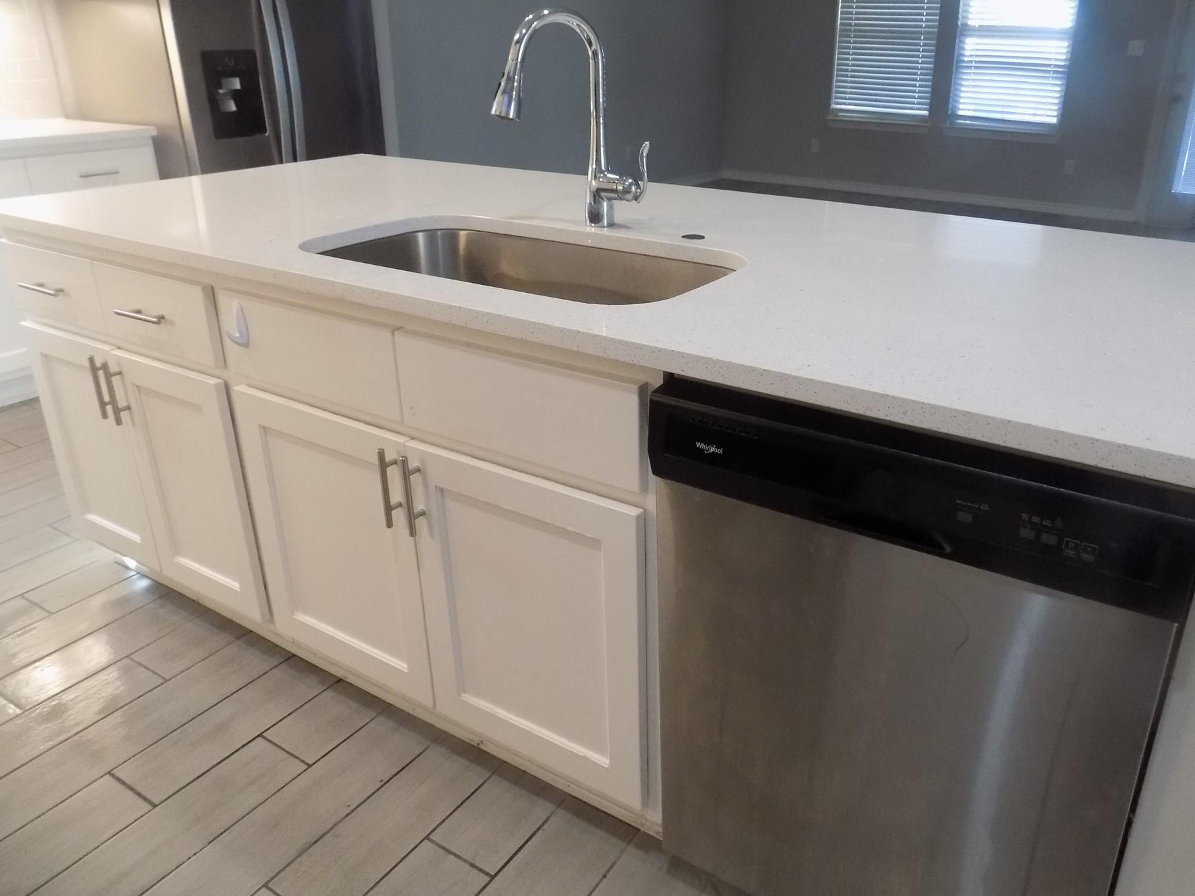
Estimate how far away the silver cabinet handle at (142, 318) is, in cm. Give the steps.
Opposite edges: (113, 309), (165, 321)
Real size ≈ 9.8 cm
Apparent size = sqrt((165 - 113)^2 + (321 - 309)^2) = 53 px
Focal length ≈ 910 px
Depth = focal length * real size / apparent size = 910 * 9.8 / 53 = 168.3 cm
